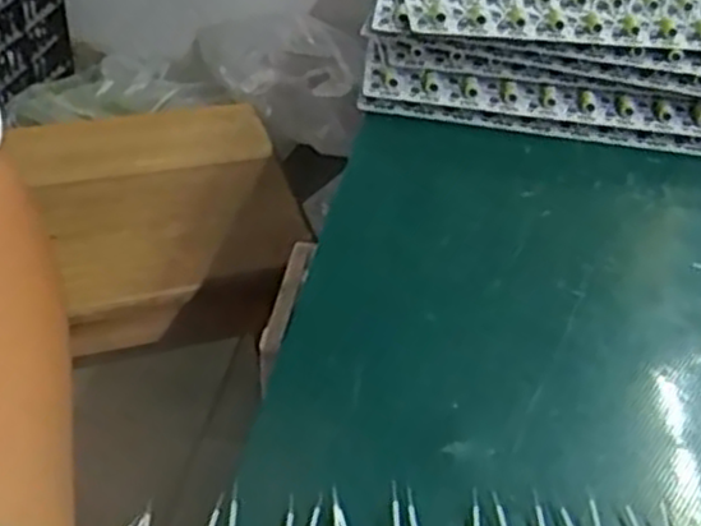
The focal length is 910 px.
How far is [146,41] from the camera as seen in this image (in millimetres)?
1676

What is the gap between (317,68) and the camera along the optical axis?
1.444m

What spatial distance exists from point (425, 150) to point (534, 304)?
13.5 centimetres

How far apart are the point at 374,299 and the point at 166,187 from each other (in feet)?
1.465

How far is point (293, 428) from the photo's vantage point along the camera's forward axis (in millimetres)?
331

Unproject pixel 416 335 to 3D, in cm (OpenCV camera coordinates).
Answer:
(2.8, 3.0, 38.1)

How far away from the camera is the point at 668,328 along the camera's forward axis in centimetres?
39.0

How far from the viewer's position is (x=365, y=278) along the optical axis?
0.411 metres

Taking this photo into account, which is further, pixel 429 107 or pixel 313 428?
pixel 429 107

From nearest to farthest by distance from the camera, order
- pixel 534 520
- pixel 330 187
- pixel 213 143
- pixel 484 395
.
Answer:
1. pixel 534 520
2. pixel 484 395
3. pixel 213 143
4. pixel 330 187

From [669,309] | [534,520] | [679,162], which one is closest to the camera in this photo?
[534,520]

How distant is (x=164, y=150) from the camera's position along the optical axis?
0.854m

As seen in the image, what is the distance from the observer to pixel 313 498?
0.308 meters

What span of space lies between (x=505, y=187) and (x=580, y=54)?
9.8cm

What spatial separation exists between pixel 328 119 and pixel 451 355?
3.548ft

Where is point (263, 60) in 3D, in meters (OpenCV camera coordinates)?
(-0.144, -0.339, 1.534)

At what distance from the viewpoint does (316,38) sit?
1460 mm

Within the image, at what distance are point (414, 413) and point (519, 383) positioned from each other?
45 mm

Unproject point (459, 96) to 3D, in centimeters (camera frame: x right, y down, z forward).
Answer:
(6.2, -9.4, 50.9)

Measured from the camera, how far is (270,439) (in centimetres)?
32.4

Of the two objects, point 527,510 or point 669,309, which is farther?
point 669,309

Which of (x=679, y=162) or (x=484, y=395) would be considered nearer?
(x=484, y=395)

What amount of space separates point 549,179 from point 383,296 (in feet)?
0.433
